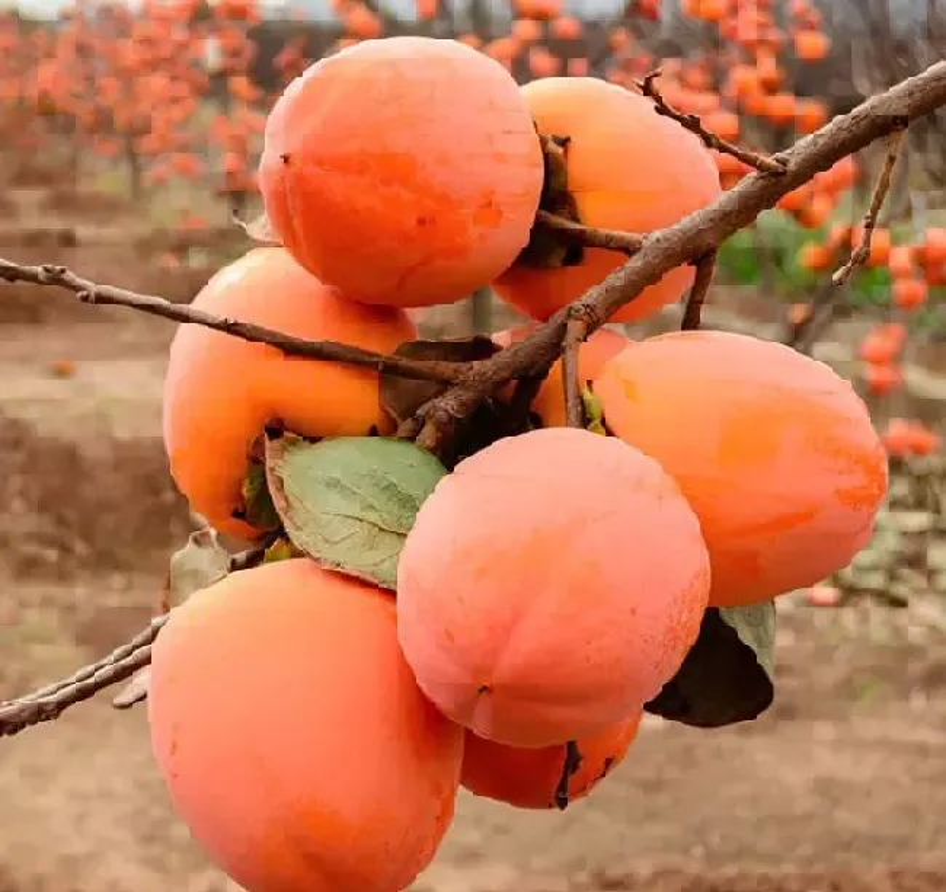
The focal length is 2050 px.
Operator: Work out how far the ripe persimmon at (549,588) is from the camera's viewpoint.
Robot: Around 41.9 centimeters.
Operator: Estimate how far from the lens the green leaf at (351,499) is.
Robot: Around 47.3 centimeters.
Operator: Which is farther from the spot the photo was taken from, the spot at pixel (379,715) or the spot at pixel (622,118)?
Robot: The spot at pixel (622,118).
